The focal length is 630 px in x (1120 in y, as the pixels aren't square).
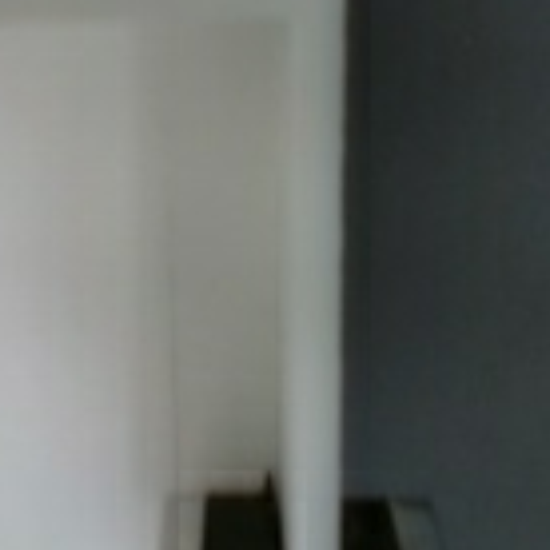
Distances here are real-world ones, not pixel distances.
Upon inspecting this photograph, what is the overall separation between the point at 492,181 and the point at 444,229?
15 millimetres

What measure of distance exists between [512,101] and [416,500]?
0.237 feet

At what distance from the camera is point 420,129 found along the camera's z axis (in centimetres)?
17.6

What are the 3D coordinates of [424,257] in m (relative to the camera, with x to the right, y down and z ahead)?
(0.043, -0.003, 0.183)

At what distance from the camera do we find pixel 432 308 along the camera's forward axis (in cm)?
18.6

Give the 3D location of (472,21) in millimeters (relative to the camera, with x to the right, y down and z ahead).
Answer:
(54, -39, 172)

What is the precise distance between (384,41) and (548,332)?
0.070 meters

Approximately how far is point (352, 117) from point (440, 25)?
0.027 m

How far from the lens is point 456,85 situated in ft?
0.574

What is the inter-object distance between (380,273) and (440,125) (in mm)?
29

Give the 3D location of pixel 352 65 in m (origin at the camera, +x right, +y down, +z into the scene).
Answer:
(0.021, -0.032, 0.172)

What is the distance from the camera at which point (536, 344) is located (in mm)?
190

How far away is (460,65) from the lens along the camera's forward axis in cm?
17.4

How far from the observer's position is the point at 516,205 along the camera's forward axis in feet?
0.598

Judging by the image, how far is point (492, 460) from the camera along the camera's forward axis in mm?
196

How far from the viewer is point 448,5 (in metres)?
0.171

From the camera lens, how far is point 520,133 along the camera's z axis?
179mm

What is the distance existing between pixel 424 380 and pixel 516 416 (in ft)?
0.095
